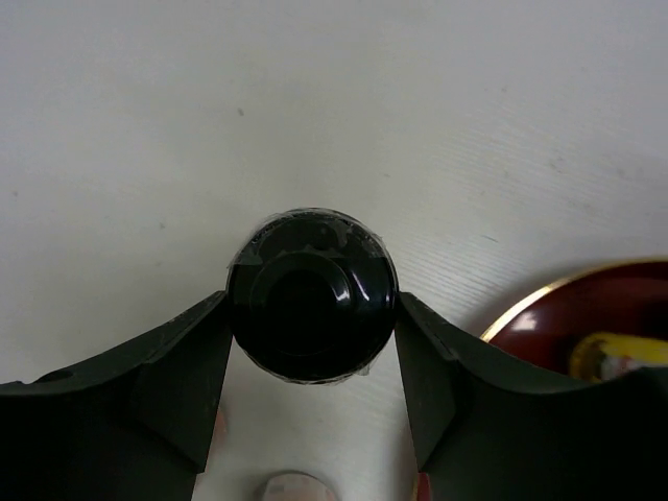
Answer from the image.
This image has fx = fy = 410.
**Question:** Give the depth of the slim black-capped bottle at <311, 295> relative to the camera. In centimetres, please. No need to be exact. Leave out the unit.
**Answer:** 12

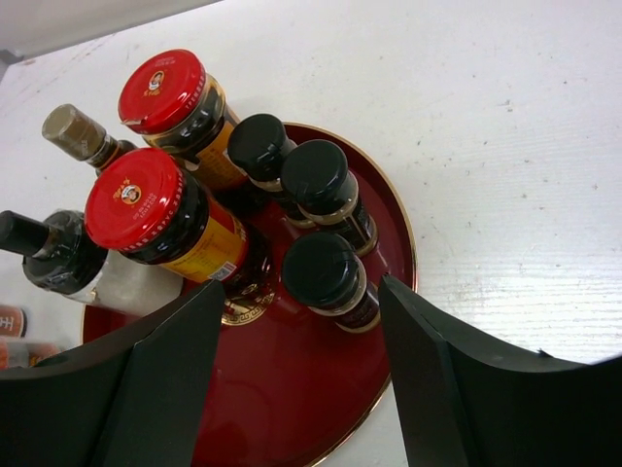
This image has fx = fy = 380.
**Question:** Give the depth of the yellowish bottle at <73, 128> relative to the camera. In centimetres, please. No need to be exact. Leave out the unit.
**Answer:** 24

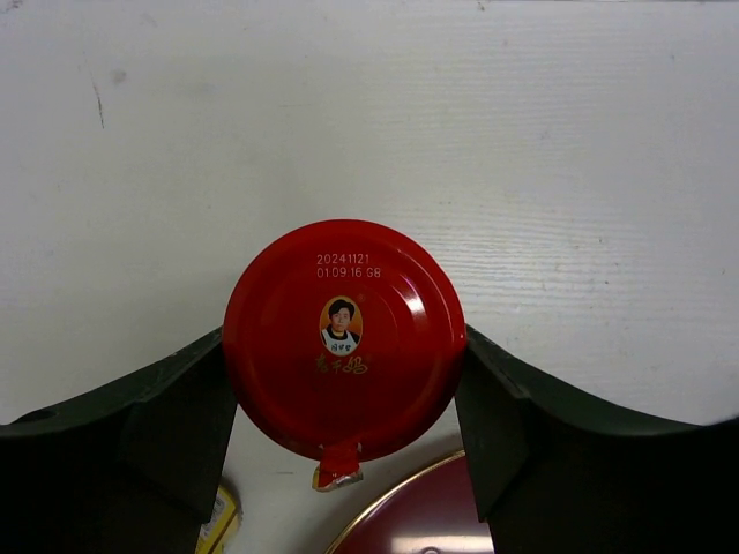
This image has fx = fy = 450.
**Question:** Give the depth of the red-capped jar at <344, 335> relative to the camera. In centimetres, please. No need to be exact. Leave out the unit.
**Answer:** 12

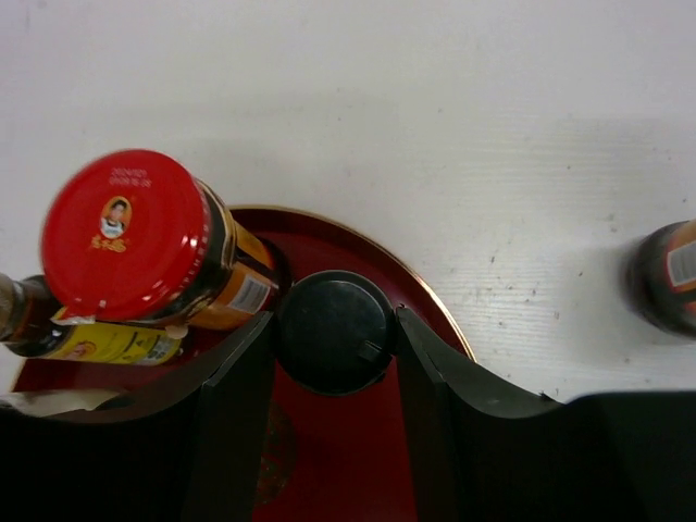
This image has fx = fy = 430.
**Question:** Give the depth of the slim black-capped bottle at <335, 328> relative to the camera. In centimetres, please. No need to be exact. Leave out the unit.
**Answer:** 14

